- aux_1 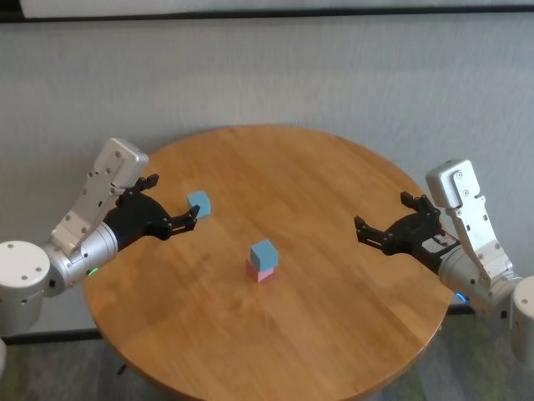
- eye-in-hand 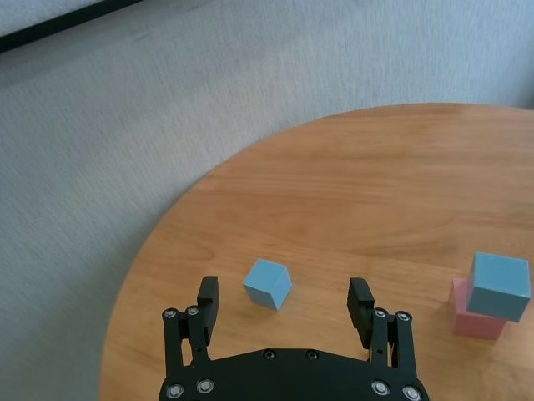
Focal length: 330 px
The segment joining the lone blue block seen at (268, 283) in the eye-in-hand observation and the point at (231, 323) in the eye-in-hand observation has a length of 0.06 metres.
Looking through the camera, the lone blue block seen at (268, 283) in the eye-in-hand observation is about 0.29 metres away.
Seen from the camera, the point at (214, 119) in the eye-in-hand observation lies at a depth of 0.48 metres.
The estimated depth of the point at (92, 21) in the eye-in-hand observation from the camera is 0.35 metres.
